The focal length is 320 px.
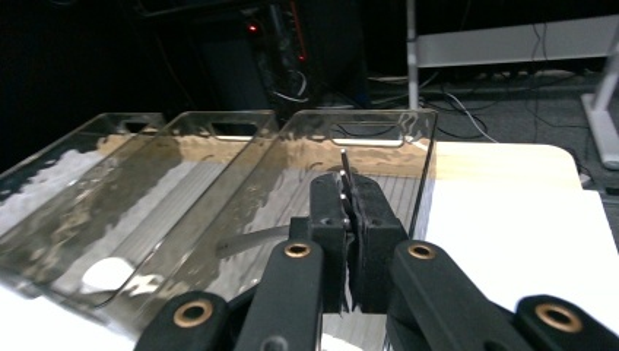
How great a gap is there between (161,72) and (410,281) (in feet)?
4.75

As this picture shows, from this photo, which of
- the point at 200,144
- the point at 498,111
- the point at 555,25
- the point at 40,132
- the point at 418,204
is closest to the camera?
the point at 418,204

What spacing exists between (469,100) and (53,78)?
173.9cm

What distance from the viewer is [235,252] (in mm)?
284

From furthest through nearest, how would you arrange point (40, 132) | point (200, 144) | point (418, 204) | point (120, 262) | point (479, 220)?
point (40, 132) → point (200, 144) → point (120, 262) → point (479, 220) → point (418, 204)

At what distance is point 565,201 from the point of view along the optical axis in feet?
0.91

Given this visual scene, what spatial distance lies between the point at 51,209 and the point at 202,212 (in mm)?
191

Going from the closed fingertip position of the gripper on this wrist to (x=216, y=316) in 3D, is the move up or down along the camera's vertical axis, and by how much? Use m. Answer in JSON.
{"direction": "down", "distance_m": 0.017}

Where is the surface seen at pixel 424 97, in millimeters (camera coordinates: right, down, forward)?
(633, -431, 1744)

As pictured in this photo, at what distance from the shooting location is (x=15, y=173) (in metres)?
0.44

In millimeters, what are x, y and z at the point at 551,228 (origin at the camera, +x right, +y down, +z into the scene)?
(201, 44, 261)

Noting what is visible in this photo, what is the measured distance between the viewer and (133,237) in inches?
14.89

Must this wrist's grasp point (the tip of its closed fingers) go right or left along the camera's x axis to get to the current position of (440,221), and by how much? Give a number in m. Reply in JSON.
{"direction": "right", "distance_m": 0.112}

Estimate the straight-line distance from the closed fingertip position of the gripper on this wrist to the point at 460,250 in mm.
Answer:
202

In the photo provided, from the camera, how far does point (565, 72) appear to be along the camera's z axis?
1597mm

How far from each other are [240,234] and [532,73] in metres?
1.92

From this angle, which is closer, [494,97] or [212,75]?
[212,75]

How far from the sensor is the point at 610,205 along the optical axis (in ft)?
3.33

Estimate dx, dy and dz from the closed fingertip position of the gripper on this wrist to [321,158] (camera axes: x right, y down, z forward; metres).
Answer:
(0.007, -0.027, 0.281)

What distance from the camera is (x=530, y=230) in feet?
0.87

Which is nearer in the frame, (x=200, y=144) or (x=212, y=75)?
(x=200, y=144)

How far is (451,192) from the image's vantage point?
0.32m

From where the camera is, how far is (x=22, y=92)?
868 mm

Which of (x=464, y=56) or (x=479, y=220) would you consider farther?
(x=464, y=56)

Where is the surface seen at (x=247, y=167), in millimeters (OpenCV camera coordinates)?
(-65, -9, 336)

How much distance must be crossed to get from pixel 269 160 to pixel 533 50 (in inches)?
60.88

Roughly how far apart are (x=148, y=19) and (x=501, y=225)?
138.0 cm
